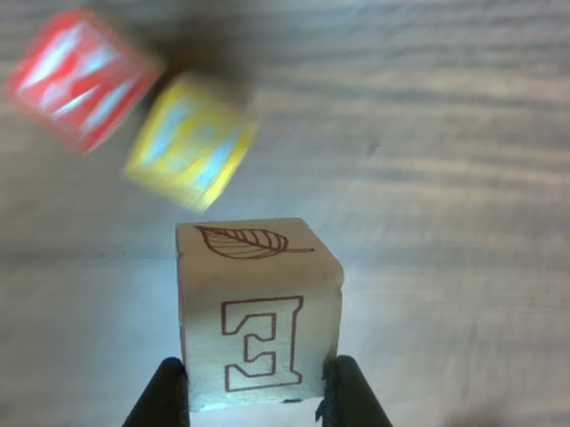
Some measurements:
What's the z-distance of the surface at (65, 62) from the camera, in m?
0.125 m.
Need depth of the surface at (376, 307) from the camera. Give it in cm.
20.8 cm.
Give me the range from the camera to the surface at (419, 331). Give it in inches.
8.5 in.
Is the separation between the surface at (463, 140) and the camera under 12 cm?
No.
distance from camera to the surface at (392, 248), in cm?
19.6 cm.
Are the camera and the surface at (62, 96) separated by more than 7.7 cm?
Yes.
